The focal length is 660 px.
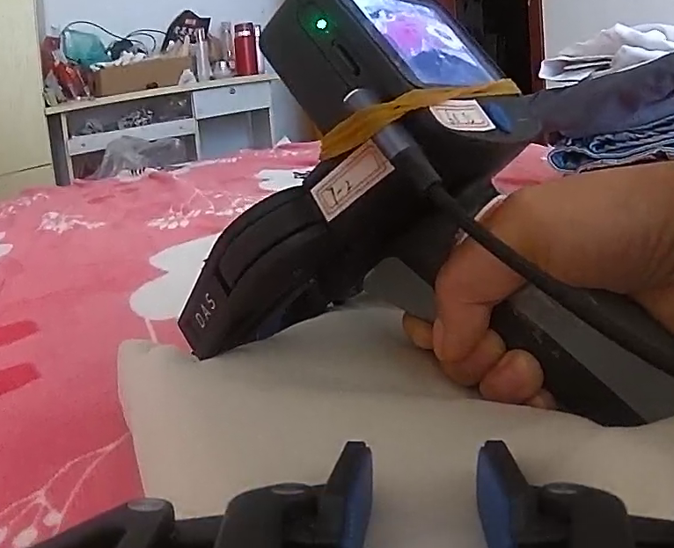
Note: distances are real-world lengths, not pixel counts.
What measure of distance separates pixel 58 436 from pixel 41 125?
2034 mm

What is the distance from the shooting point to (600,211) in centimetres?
16.5

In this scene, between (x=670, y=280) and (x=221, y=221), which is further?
(x=221, y=221)

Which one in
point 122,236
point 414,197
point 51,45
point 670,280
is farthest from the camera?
point 51,45

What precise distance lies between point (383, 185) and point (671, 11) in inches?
70.79

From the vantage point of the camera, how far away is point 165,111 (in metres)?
2.21

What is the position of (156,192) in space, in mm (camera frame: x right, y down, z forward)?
(-271, -123, 953)

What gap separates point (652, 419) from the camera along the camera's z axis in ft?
0.53

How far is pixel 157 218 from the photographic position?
777 millimetres

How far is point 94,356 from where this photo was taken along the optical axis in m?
0.41

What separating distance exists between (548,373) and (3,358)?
15.18 inches

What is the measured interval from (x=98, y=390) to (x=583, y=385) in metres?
0.28

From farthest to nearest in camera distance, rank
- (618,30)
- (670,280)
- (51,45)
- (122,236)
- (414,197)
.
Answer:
(51,45) > (122,236) > (618,30) > (414,197) > (670,280)

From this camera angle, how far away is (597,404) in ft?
0.56

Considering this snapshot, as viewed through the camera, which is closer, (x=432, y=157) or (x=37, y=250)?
(x=432, y=157)

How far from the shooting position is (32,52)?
1.98m

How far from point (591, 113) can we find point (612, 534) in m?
0.49

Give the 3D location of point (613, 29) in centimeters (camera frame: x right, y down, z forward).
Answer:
(23.8, -22.1, 51.7)

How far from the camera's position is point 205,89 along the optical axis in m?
2.22

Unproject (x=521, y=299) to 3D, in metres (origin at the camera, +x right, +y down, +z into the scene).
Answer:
(0.053, 0.007, 0.184)

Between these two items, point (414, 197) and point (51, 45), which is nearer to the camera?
point (414, 197)

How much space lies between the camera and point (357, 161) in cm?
18.3

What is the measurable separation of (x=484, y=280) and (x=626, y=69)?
0.39 metres
